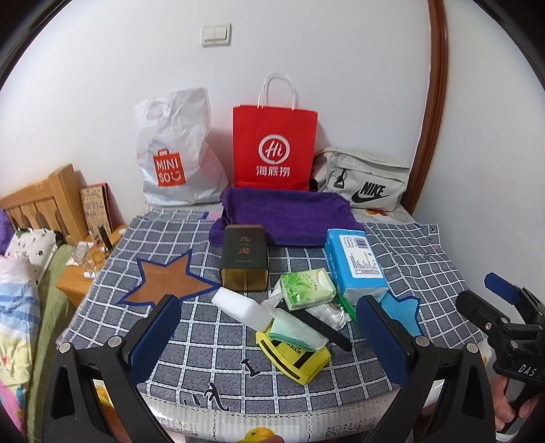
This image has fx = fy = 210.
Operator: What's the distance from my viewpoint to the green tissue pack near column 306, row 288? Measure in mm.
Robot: around 290 mm
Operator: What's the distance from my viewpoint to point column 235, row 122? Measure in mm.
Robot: around 492 mm
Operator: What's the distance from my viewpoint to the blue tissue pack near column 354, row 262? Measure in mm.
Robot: around 355 mm
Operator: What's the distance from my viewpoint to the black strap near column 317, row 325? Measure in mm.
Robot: around 281 mm
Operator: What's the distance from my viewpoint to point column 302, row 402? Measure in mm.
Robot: around 211 mm
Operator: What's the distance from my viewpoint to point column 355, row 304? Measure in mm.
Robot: around 345 mm
